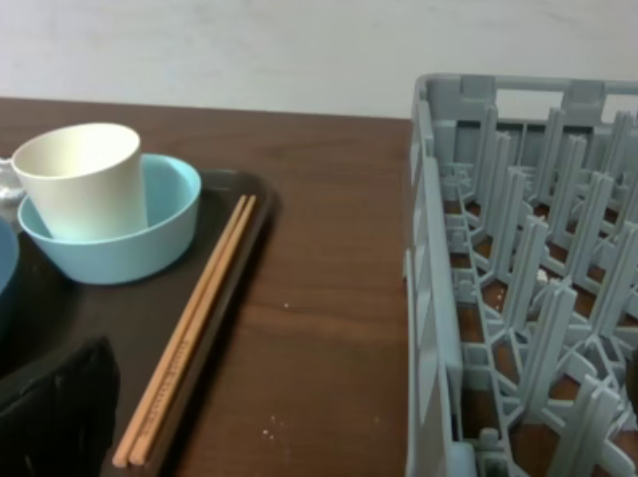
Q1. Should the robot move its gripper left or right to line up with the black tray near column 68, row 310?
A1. left

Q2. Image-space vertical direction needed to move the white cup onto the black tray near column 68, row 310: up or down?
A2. down

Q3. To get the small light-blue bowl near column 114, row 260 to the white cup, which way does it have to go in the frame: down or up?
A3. up

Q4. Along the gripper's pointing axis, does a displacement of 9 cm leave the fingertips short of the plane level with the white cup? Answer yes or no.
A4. yes

